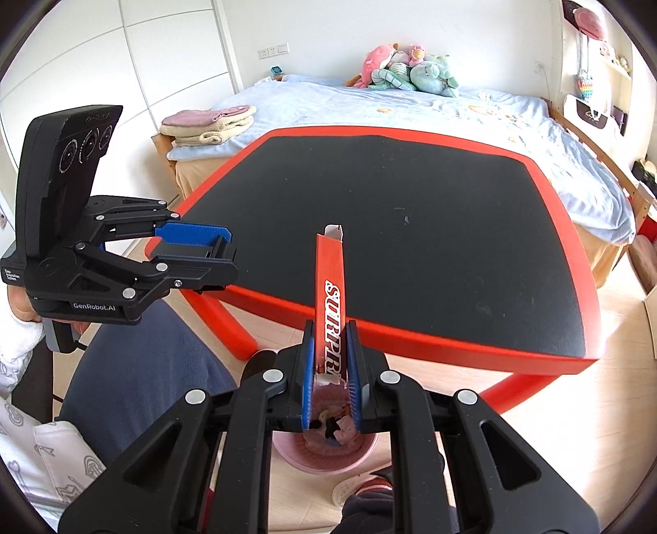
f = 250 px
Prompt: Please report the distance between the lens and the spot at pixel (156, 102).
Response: 1040 mm.

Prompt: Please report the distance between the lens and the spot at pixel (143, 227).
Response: 152 mm.

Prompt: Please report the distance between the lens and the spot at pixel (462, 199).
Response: 336 mm.

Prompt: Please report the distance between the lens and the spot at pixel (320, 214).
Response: 350 mm.

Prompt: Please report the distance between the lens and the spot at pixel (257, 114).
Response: 918 mm.

